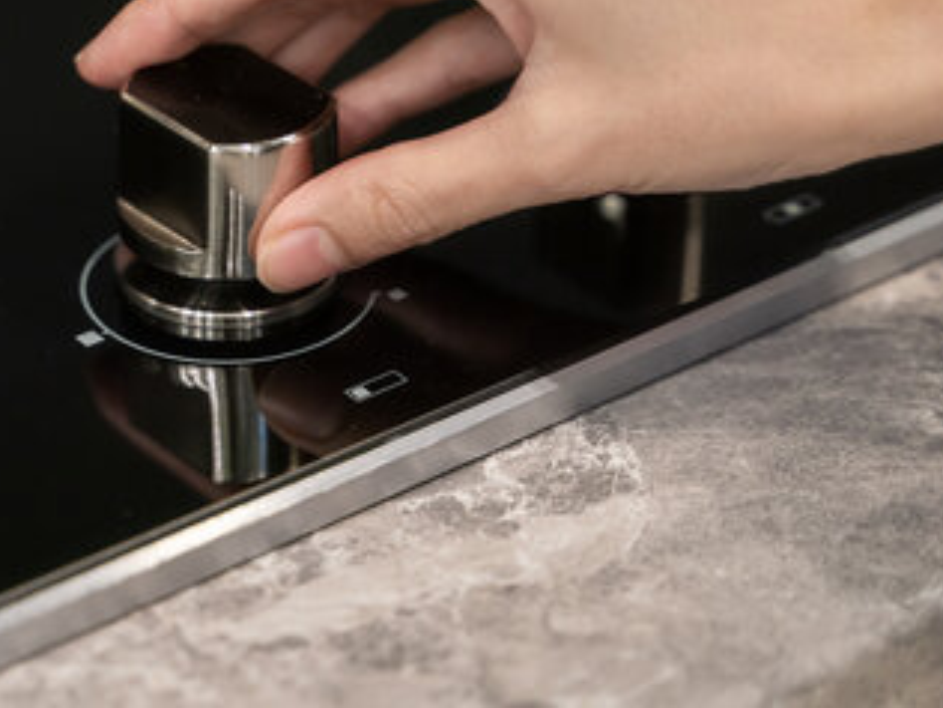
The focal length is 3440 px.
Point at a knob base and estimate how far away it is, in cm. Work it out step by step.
Pixel: (210, 303)
Endpoints: (120, 288), (311, 312)
Span in pixels = √((311 − 120)² + (312 − 288)²) = 193 px
True span ≈ 3.6 cm
Depth = focal length × true span ÷ span in pixels = 3440 × 3.6 ÷ 193 = 64.2 cm
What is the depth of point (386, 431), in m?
0.614
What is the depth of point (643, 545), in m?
0.598
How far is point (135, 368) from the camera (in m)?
0.638
